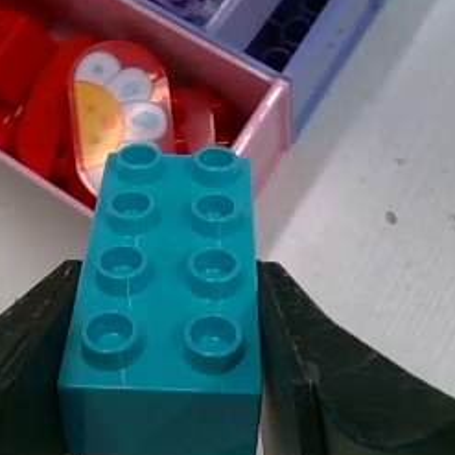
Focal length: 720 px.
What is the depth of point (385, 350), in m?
0.287
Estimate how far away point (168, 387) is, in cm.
11.1
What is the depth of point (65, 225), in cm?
31.8
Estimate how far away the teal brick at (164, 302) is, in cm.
12.5
